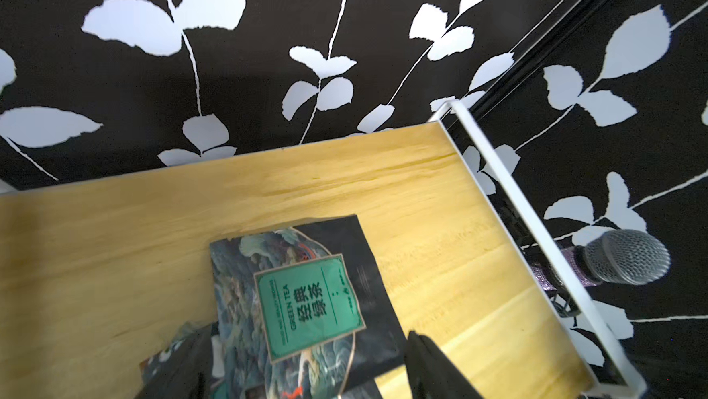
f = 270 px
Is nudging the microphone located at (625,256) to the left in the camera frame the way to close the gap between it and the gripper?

yes

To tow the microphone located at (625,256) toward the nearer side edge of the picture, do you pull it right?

yes

